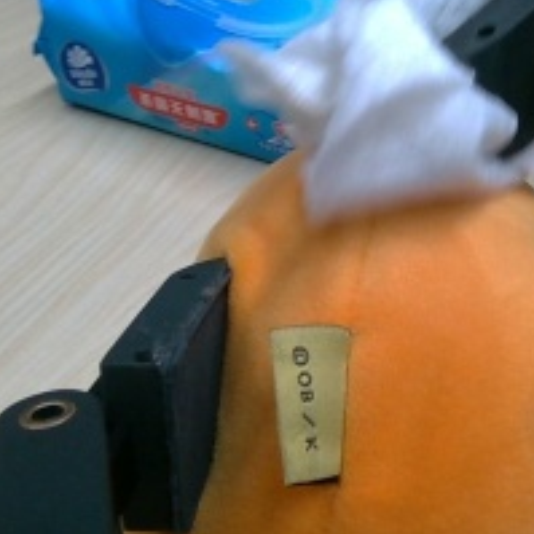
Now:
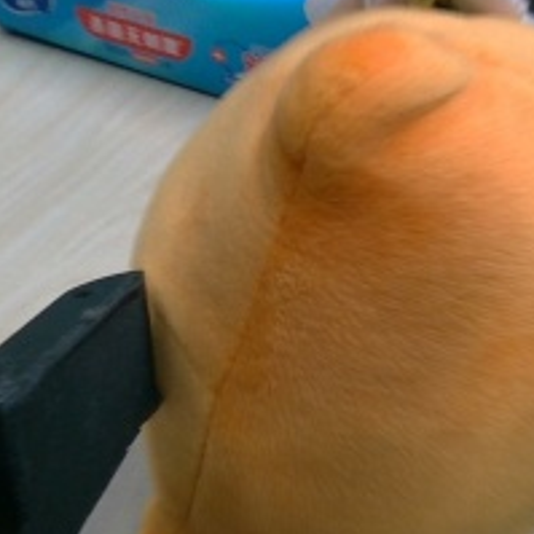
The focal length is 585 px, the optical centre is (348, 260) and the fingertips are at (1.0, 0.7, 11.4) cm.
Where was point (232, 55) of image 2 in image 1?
[263, 123]
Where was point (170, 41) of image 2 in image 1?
[209, 113]
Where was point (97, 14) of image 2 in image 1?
[145, 91]
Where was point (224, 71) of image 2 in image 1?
[257, 136]
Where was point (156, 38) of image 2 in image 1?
[197, 110]
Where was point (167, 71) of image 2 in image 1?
[208, 137]
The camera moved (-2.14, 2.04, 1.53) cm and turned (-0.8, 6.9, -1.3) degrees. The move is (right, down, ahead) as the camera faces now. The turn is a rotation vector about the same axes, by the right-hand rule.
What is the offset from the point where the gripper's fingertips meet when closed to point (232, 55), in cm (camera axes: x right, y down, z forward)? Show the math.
Same point in image 1: (263, 123)
Lens distortion: small
Without the rotation = (263, 123) rotated by (0.8, -6.9, 1.3) degrees = (192, 108)
Parallax in y = 108 - 55 = 53 px
Pixels from centre = 108 - 260 = -152 px
Depth = (focal length · move down - pixels from centre · move ahead) / parallax = (585 · 2.04 - (-152) · 1.53) / 53 = (1193.4 - (-232.56)) / 53 = 1425.96 / 53 = 26.9 cm
Right of the camera = (x - centre x) · depth / focal length = (232 - 348) · 26.9 / 585 = -5.3 cm
Down from the camera = (y - centre y) · depth / focal length = (55 - 260) · 26.9 / 585 = -9.4 cm
Offset = (right, down, depth) - fingertips = (-5.3, -9.4, 26.9) - (1.0, 0.7, 11.4) = (-6.3, -10.1, 15.5) cm
Between the fingers? no
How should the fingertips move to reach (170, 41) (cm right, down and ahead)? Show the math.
Same point in image 1: (209, 113)
Lens distortion: small
Without the rotation = (209, 113) rotated by (0.8, -6.9, 1.3) degrees = (135, 95)
Parallax in y = 95 - 41 = 54 px
Pixels from centre = 95 - 260 = -165 px
Depth = (focal length · move down - pixels from centre · move ahead) / parallax = (585 · 2.04 - (-165) · 1.53) / 54 = (1193.4 - (-252.45)) / 54 = 1445.85 / 54 = 26.8 cm
Right of the camera = (x - centre x) · depth / focal length = (170 - 348) · 26.8 / 585 = -8.2 cm
Down from the camera = (y - centre y) · depth / focal length = (41 - 260) · 26.8 / 585 = -10.0 cm
Offset = (right, down, depth) - fingertips = (-8.2, -10.0, 26.8) - (1.0, 0.7, 11.4) = (-9.2, -10.7, 15.4) cm
Between the fingers? no
